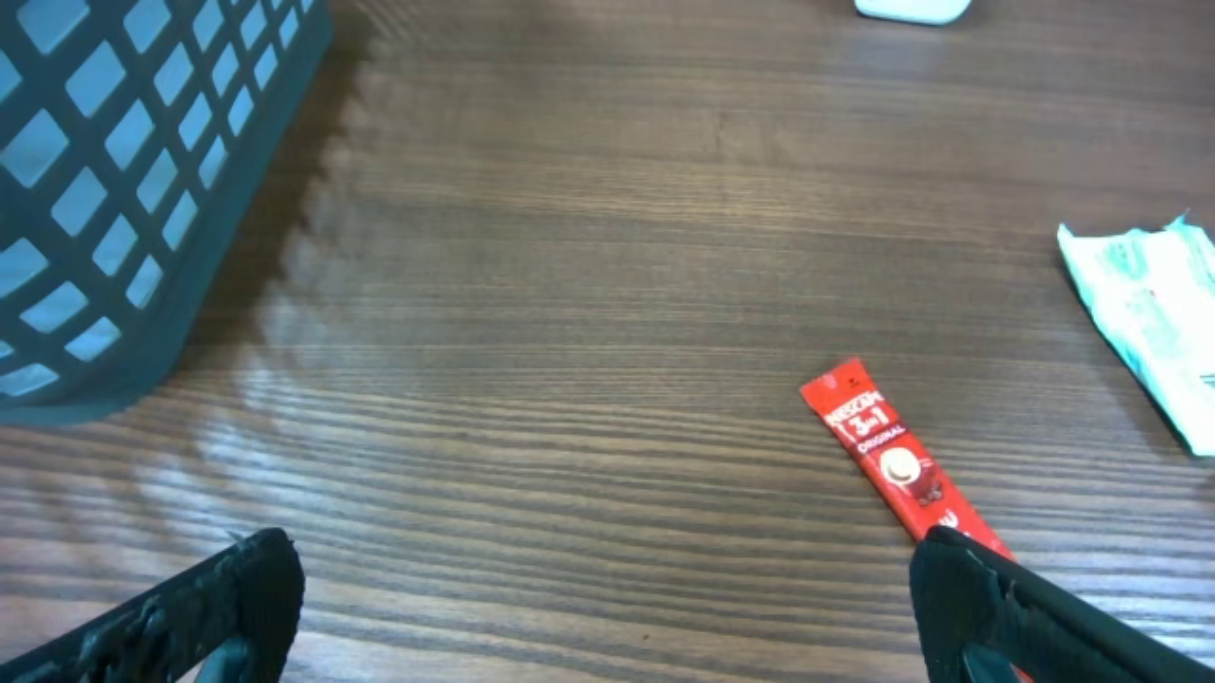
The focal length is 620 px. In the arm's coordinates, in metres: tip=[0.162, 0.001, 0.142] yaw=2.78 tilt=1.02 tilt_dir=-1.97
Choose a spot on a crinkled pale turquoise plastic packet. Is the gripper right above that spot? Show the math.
Crinkled pale turquoise plastic packet: at (1141, 272)
Spot straight below the gripper: (577, 657)
Offset right in the picture ≈ 0.296 m
Offset up in the picture ≈ 0.187 m
Picture right, in the arm's axes = (cos(yaw), sin(yaw)) = (cos(2.78), sin(2.78)) = (-0.935, 0.354)
Picture up, in the arm's axes = (-sin(yaw), cos(yaw)) = (-0.354, -0.935)
Move = offset right × picture right + offset up × picture up = 0.296 × (-0.935, 0.354) + 0.187 × (-0.354, -0.935) = (-0.343, -0.070) m
Target = tip + move = (0.162, 0.001) + (-0.343, -0.070) = (-0.181, -0.069) m
Distance to move = √((-0.343)² + (-0.070)²) = 0.350 m
Lined up (within 0.02 m)? 0.350 ≥ 0.02, so no
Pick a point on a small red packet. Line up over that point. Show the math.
Small red packet: at (917, 490)
Spot straight below the gripper: (577, 657)
Offset right in the picture ≈ 0.143 m
Offset up in the picture ≈ 0.065 m
Picture right, in the arm's axes = (cos(yaw), sin(yaw)) = (cos(2.78), sin(2.78)) = (-0.935, 0.354)
Picture up, in the arm's axes = (-sin(yaw), cos(yaw)) = (-0.354, -0.935)
Move = offset right × picture right + offset up × picture up = 0.143 × (-0.935, 0.354) + 0.065 × (-0.354, -0.935) = (-0.157, -0.010) m
Target = tip + move = (0.162, 0.001) + (-0.157, -0.010) = (0.005, -0.009) m
Distance to move = √((-0.157)² + (-0.010)²) = 0.157 m
Lined up before the move (within 0.02 m)? 0.157 ≥ 0.02, so no
